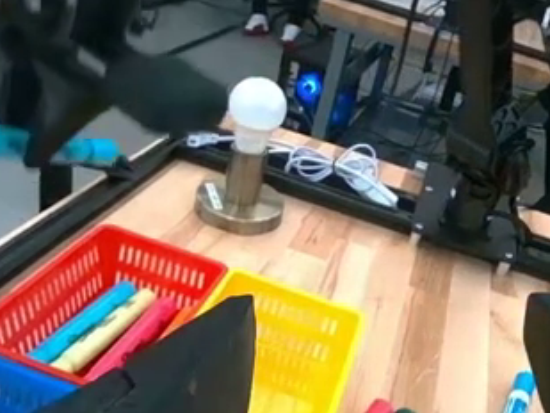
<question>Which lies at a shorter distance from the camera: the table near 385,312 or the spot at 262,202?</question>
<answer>table near 385,312</answer>
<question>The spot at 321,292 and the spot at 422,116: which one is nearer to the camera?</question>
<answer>spot at 321,292</answer>
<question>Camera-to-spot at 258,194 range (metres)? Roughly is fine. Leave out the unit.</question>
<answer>0.65</answer>
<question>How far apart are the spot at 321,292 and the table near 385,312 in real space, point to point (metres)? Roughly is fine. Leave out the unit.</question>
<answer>0.06</answer>
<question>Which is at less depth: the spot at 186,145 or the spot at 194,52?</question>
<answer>spot at 186,145</answer>
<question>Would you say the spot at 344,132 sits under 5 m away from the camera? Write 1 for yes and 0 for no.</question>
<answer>1</answer>
